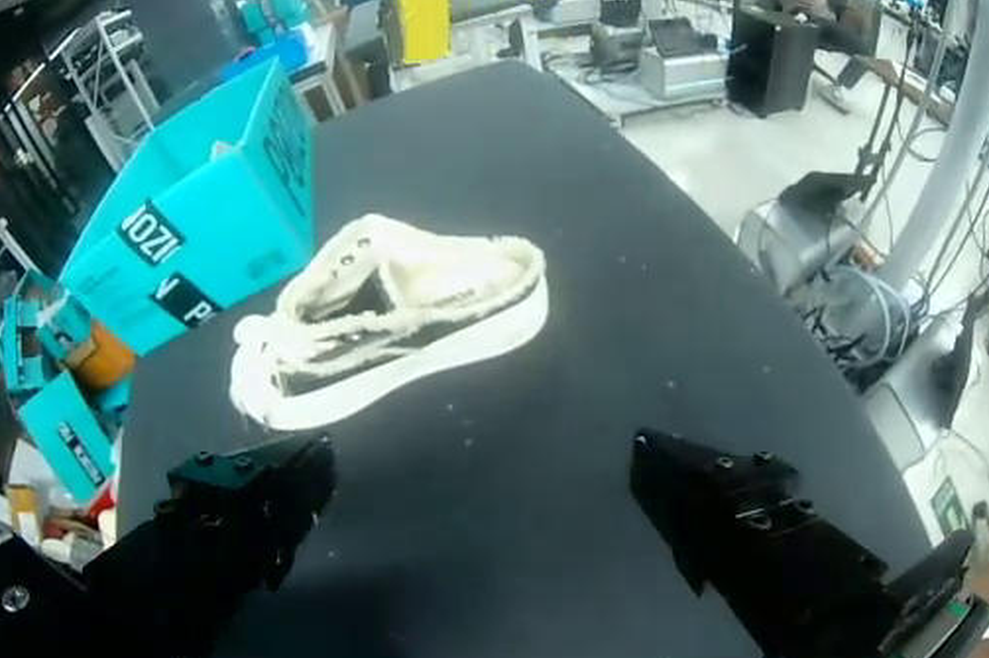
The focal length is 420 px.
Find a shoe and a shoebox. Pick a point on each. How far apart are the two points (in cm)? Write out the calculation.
Shoe: at (413, 287), depth ~ 31.8 cm
Shoebox: at (203, 220), depth ~ 32.6 cm
Gap in the image plane ~ 22.0 cm
Depth gap = 32.6 - 31.8 = 0.8 cm
Total distance = sqrt(gap in the image plane**2 + depth gap**2) = sqrt(22.0**2 + 0.8**2) = 22.0 cm
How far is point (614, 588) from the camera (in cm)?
18.9
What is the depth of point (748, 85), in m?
1.619
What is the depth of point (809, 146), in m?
1.477
